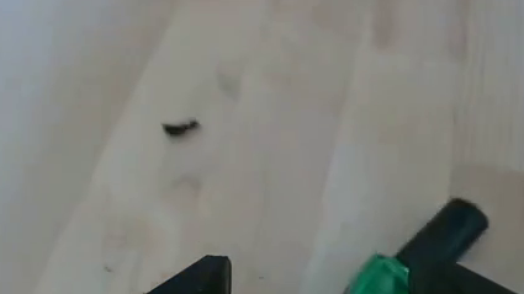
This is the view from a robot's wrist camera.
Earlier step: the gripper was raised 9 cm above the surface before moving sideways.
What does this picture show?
A pale wooden surface with a small dark speck on it, a green and black object at the lower right, and dark gripper parts along the bottom edge.

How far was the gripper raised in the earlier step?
The gripper was raised 9 cm.

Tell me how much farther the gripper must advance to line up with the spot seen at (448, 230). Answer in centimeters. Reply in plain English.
2.7 cm ahead.

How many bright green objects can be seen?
Just one

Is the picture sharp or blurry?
The picture is blurry, with soft edges throughout.

